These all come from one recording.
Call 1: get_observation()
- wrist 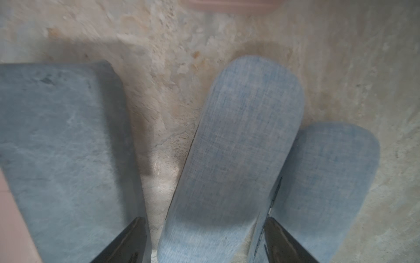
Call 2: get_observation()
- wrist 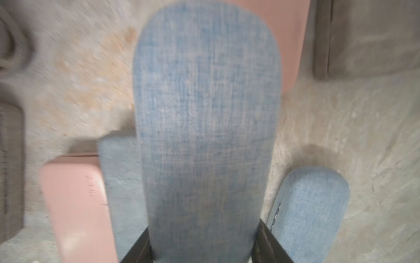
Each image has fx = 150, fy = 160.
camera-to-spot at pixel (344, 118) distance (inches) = 6.1
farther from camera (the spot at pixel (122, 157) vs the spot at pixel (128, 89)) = spot at pixel (128, 89)
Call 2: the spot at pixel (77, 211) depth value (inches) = 6.1
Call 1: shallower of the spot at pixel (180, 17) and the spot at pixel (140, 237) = spot at pixel (140, 237)
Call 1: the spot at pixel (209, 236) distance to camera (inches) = 3.9
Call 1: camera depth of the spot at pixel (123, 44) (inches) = 4.1
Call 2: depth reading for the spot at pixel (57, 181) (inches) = 5.9
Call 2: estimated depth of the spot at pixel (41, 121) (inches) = 6.7
